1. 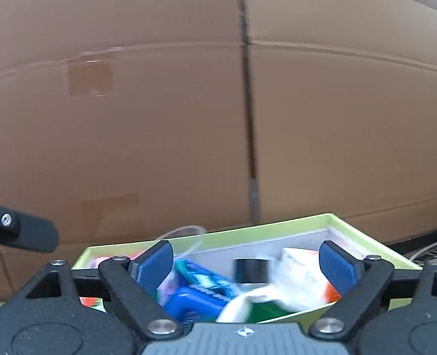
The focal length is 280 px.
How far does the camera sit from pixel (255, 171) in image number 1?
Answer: ~392 mm
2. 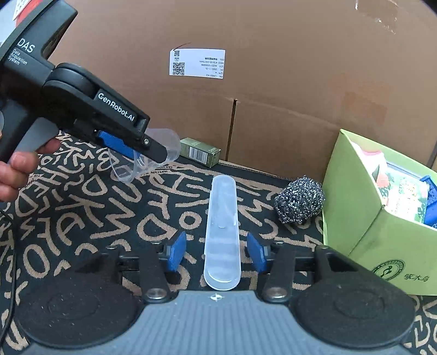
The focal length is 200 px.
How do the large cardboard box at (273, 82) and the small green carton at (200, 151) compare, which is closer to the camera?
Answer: The large cardboard box
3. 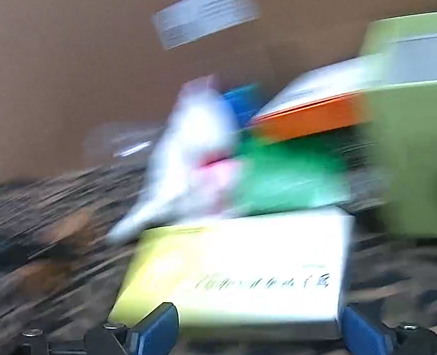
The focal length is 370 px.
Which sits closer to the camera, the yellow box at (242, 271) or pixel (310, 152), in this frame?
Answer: The yellow box at (242, 271)
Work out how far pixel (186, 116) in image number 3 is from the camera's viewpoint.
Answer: ~301 mm
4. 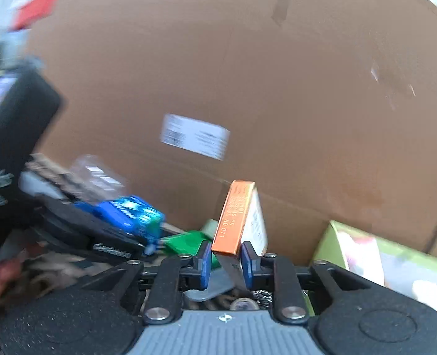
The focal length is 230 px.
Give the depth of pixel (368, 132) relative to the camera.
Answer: ~236 mm
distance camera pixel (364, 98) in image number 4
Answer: ~227 mm
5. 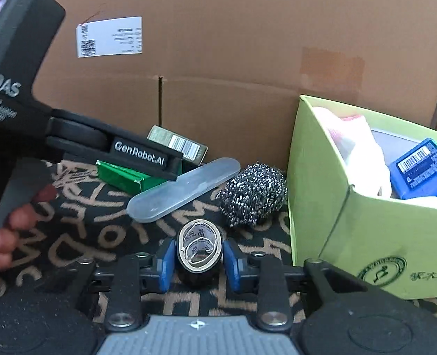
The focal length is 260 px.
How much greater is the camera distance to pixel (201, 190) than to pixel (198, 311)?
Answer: ~113 mm
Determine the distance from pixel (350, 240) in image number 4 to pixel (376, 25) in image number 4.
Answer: ~287 mm
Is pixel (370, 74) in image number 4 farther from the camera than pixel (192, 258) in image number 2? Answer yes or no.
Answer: Yes
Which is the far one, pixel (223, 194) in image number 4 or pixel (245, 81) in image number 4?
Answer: Pixel (223, 194) in image number 4
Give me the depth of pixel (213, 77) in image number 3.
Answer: ~346 mm
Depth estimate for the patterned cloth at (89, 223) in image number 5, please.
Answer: ~195 mm
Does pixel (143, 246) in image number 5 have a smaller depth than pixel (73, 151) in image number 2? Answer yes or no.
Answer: Yes
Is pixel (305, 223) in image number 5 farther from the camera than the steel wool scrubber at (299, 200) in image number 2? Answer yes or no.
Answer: No
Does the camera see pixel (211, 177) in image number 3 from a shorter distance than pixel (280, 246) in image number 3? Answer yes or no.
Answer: No
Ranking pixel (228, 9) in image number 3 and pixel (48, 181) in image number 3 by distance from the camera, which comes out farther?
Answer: Pixel (48, 181) in image number 3
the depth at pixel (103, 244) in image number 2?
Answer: ~157 mm
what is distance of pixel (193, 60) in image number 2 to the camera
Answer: ~240 mm
